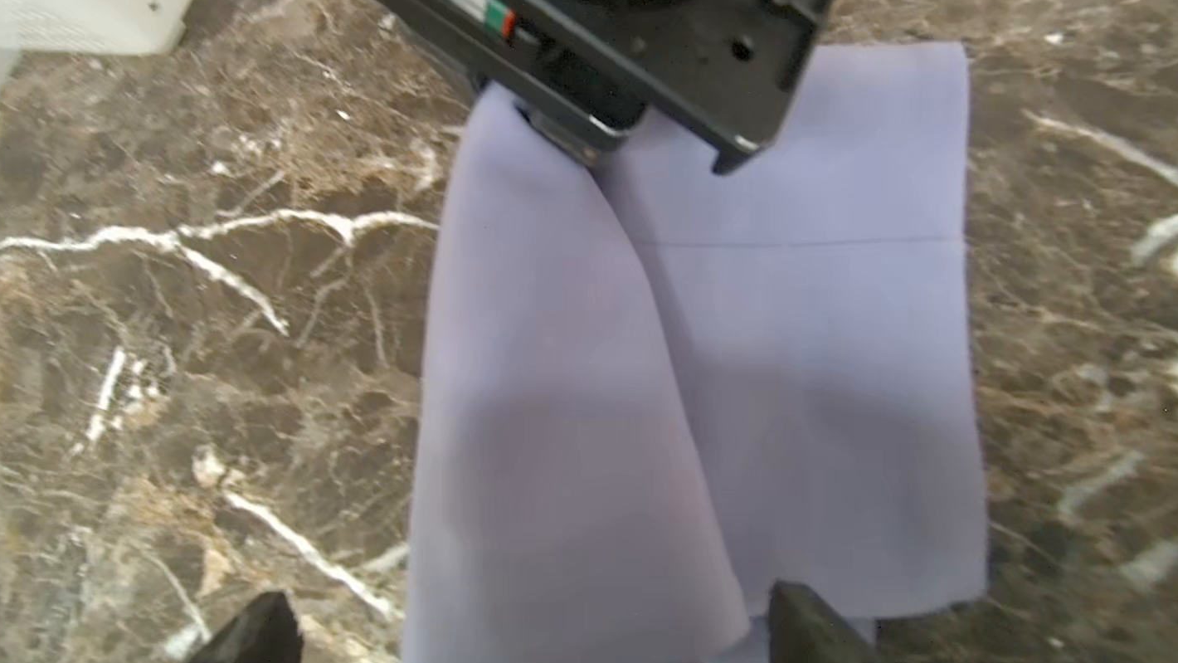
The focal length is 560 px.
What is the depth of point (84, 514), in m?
0.23
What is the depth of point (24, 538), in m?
0.23
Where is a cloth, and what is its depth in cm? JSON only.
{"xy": [793, 436], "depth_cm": 15.7}
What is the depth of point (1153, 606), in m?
0.13
